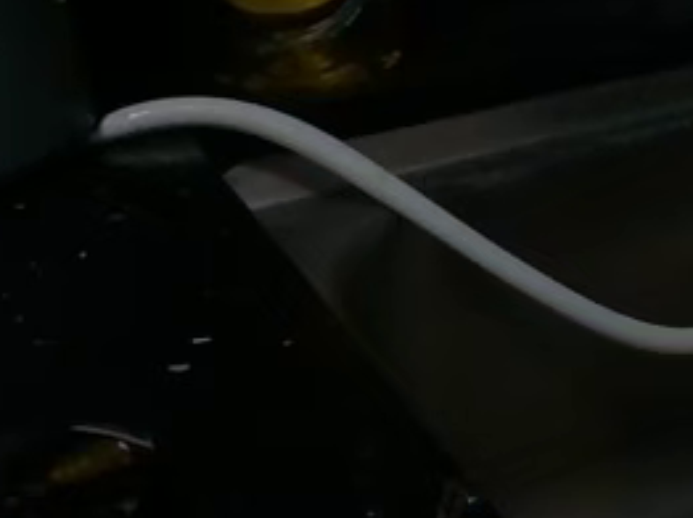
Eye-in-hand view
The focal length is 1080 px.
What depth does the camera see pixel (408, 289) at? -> ~15.7 inches
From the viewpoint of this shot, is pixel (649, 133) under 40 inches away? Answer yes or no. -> Yes
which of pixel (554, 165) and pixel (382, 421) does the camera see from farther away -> Pixel (554, 165)
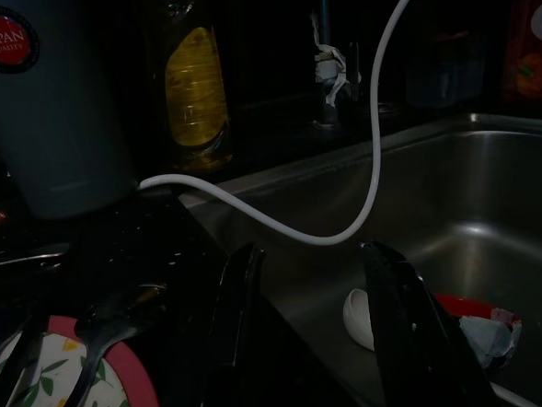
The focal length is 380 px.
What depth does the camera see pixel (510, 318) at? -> ~16.3 inches
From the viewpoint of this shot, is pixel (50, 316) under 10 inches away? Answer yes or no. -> Yes
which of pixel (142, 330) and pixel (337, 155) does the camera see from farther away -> Pixel (337, 155)
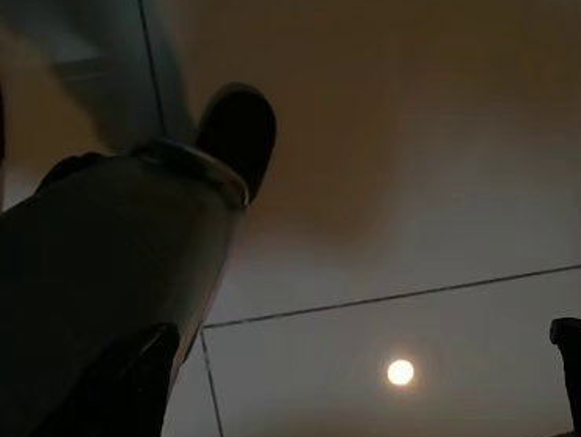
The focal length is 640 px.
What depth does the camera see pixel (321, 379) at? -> ~25.9 inches
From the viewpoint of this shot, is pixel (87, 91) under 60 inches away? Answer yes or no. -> Yes
